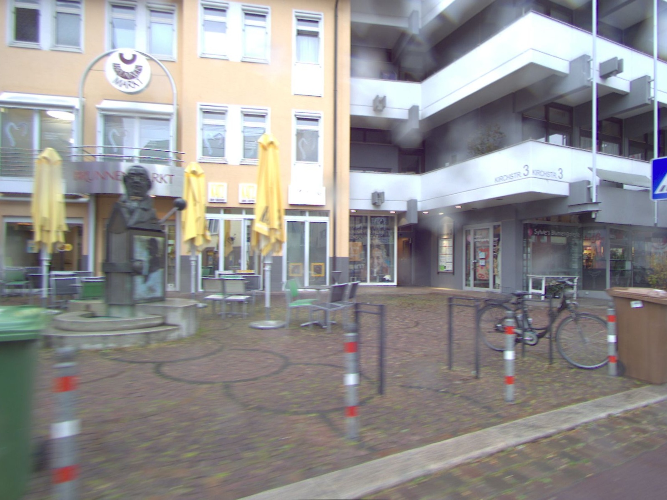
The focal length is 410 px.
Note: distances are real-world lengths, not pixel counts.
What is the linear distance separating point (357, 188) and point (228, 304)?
26.2 ft

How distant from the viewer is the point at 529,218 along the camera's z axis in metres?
13.8

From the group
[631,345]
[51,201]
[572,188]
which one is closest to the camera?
[631,345]

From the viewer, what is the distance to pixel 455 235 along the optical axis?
639 inches

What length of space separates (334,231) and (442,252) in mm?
4966

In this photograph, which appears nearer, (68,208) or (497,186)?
(497,186)

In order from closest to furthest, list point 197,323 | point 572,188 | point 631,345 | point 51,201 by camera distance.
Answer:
1. point 631,345
2. point 197,323
3. point 51,201
4. point 572,188

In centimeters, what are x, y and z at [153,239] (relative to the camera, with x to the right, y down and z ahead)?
(-311, -17, 720)

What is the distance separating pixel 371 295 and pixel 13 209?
12.1 meters

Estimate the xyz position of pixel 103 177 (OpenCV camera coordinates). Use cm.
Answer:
(-696, -212, 1264)

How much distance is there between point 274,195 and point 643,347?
237 inches

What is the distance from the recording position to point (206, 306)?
10.4 metres

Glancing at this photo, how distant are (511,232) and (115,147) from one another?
13.5m

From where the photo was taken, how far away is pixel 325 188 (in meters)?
15.0

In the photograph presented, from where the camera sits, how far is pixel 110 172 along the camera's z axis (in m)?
12.7

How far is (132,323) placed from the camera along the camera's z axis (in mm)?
6128

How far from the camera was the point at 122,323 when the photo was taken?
6096 millimetres

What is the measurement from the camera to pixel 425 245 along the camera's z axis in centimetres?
1820

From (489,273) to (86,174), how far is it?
540 inches

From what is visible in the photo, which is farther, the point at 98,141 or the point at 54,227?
the point at 98,141

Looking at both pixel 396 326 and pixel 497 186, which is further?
pixel 497 186

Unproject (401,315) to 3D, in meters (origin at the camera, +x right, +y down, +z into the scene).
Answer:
(1.50, 1.39, 8.95)

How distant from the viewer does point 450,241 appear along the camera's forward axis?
1660 centimetres
